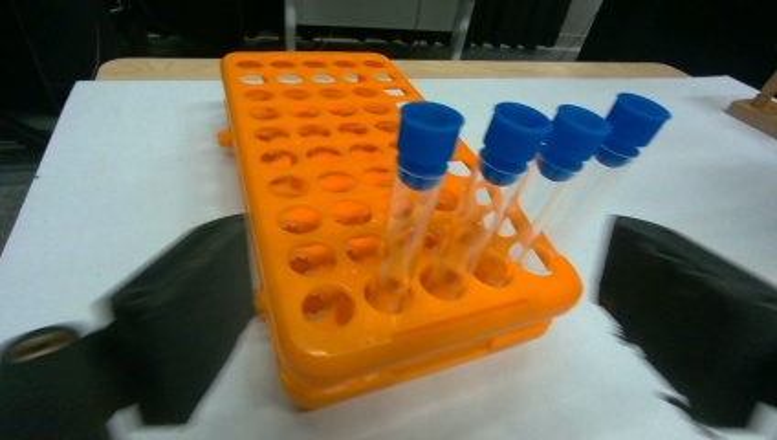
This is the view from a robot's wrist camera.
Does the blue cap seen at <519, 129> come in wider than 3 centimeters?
no
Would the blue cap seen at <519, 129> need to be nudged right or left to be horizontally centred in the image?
left
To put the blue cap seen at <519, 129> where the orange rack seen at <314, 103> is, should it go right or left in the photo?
left
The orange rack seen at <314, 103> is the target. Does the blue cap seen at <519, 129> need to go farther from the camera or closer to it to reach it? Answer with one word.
farther
